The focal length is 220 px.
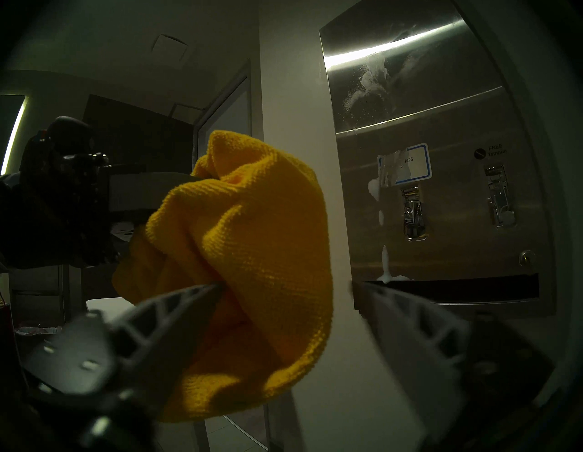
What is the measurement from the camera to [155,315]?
7.5cm

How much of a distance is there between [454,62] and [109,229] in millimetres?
496

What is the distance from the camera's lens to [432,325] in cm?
7.1

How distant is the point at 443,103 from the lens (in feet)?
1.010

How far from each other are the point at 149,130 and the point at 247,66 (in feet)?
3.086

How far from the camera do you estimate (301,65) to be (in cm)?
61.2

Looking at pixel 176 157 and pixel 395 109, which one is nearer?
pixel 395 109

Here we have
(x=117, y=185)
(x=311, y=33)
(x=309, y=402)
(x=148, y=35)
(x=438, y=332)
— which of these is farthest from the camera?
(x=148, y=35)

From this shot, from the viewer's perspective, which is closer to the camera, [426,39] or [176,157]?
[426,39]

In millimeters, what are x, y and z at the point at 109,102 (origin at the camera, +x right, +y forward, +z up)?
(-1368, 1430, 931)

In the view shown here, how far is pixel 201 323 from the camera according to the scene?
93 mm

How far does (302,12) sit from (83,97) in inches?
74.86

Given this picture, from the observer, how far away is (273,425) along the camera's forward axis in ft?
3.145

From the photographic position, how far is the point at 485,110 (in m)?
0.262

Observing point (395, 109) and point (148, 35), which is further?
point (148, 35)

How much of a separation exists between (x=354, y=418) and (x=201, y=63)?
2.281 meters

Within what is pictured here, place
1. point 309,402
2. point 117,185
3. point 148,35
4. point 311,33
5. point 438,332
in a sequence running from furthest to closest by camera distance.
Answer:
point 148,35
point 311,33
point 309,402
point 117,185
point 438,332

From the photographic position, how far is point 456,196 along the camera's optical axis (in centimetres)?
29.5

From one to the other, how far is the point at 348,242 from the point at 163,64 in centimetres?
208.2

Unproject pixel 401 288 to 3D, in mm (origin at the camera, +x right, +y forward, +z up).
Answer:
(186, 348, -107)

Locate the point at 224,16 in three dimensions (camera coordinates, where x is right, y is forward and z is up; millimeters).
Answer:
(-428, 1253, 1402)

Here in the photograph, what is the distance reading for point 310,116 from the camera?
573 millimetres

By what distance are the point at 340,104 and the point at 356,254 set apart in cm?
31.7
